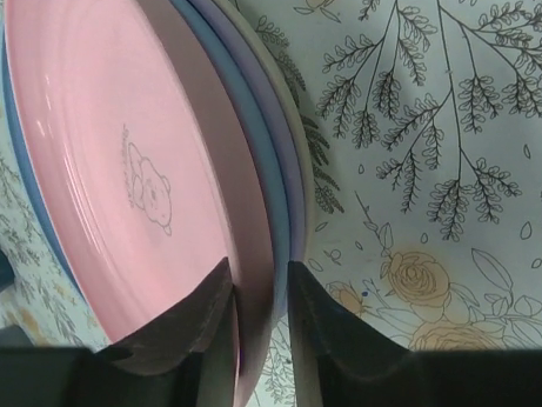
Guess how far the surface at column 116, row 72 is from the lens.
Looks like 7.8 inches.
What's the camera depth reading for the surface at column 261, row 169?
5.7 inches.
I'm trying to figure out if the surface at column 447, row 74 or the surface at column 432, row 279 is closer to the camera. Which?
That would be the surface at column 447, row 74.
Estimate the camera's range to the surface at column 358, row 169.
Somewhere near 7.4 inches.
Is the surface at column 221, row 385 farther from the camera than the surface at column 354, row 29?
no
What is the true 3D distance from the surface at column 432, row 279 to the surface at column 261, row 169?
Just about 3.7 inches.
